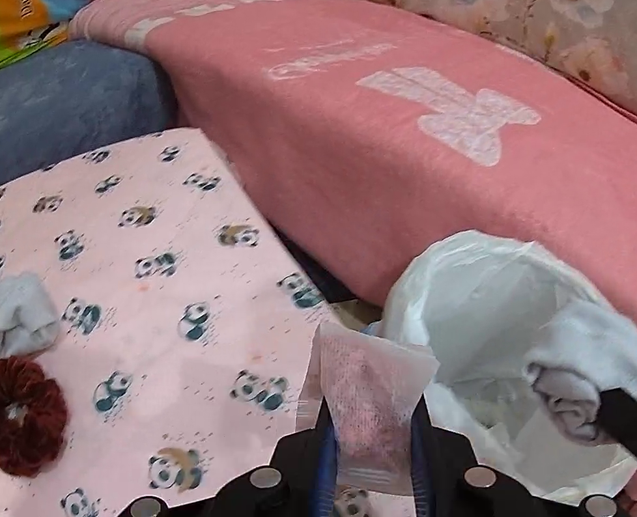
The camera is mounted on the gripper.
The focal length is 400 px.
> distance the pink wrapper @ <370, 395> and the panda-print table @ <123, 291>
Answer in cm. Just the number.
25.1
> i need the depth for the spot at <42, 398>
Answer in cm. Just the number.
20.3
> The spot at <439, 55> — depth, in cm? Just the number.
66.8
